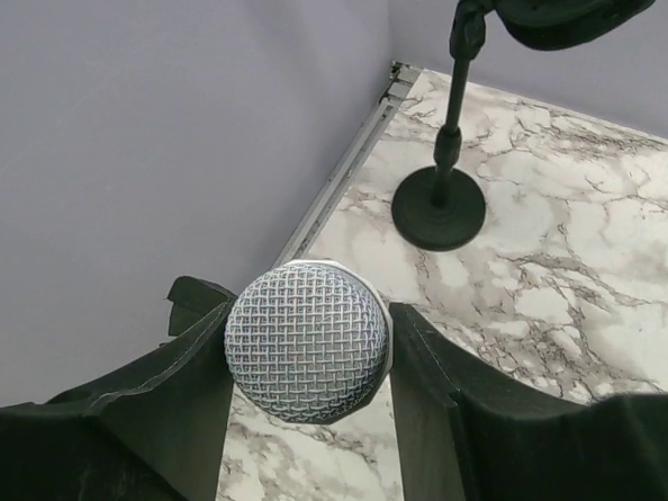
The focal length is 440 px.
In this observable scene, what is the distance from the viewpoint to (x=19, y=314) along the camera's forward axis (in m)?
0.282

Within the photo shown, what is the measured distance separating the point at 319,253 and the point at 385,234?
0.269ft

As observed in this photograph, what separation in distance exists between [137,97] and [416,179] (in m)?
0.333

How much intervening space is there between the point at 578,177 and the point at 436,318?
0.799 feet

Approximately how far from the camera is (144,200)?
0.337 m

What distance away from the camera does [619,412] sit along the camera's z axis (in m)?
0.036

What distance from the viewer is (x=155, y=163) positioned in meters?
0.333

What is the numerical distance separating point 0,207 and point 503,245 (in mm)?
459

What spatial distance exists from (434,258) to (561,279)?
5.46 inches

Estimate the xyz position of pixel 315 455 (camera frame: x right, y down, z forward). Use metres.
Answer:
(-0.019, 0.211, 0.449)

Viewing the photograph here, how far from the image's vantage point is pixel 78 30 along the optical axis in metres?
0.246

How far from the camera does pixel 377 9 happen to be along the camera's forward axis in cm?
54.8

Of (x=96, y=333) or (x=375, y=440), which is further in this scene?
(x=375, y=440)

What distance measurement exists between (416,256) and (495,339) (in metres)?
0.126

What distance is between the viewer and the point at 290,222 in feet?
1.844

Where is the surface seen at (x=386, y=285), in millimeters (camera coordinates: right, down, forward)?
(60, 40, 506)

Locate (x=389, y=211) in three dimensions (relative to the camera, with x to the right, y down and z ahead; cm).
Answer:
(6.9, -4.8, 54.3)

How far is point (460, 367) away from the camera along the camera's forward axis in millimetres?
88

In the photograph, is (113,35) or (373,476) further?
(373,476)

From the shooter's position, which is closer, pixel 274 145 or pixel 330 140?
pixel 274 145

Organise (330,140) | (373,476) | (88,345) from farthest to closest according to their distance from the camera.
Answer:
(330,140)
(373,476)
(88,345)

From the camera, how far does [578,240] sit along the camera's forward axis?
49.1 cm

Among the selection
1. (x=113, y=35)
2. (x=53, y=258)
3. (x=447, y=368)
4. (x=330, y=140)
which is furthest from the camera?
(x=330, y=140)
